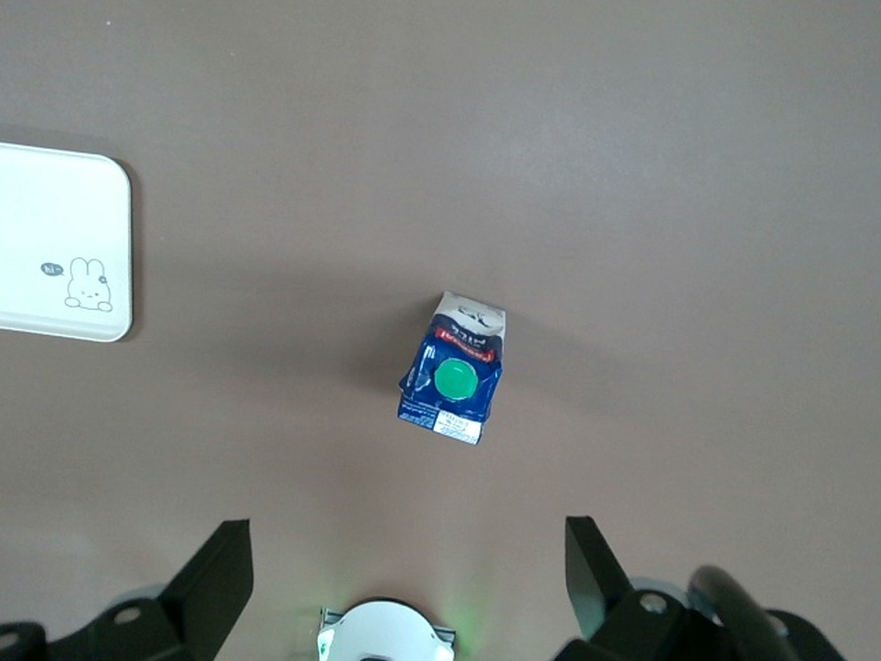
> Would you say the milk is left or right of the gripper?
right
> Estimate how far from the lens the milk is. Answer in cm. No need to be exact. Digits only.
43
